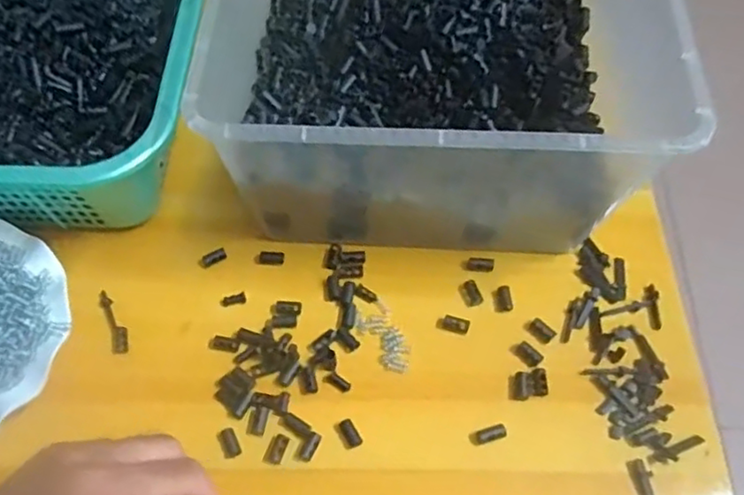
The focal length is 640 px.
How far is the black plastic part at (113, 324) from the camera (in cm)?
47.4
